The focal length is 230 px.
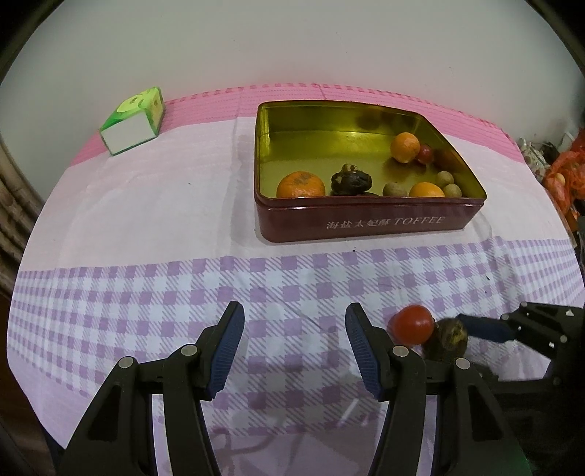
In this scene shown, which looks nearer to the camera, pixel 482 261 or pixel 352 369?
pixel 352 369

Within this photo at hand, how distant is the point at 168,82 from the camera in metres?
0.33

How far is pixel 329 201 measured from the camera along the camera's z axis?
153mm

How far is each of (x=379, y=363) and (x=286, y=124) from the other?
0.931 feet

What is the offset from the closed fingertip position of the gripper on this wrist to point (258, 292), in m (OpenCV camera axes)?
(-0.026, -0.001, 0.036)

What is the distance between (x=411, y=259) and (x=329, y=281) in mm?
81

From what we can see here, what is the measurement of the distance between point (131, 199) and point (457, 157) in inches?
15.59

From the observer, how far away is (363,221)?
17.5 centimetres

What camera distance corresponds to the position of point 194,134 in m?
0.28

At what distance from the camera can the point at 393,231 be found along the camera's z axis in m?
0.19

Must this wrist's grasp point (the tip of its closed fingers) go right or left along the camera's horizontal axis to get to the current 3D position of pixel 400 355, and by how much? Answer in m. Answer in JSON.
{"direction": "right", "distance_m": 0.041}

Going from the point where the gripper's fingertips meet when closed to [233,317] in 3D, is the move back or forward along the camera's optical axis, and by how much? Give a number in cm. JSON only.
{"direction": "back", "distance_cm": 2.8}

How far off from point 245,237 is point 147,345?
12.6 centimetres

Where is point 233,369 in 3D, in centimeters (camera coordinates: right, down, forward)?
(-4.2, 8.5, 13.6)

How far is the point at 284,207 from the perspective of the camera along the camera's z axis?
0.507ft

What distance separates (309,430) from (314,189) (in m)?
0.18

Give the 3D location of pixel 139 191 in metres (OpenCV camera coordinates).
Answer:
(-0.189, -0.070, 0.223)

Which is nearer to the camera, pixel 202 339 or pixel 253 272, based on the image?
pixel 202 339

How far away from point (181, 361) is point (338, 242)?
154 millimetres

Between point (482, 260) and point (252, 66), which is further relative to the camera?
point (252, 66)

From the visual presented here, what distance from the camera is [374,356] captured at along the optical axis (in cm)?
7.4

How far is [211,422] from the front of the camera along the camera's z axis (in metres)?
0.12

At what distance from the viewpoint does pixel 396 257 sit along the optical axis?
0.606ft

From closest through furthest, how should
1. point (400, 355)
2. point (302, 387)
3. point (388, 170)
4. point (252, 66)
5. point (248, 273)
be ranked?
point (400, 355) < point (302, 387) < point (248, 273) < point (388, 170) < point (252, 66)

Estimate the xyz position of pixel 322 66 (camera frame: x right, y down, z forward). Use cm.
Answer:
(6.0, -37.5, 34.9)

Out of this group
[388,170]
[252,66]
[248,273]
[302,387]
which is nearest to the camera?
[302,387]

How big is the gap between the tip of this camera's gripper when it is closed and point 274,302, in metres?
0.04
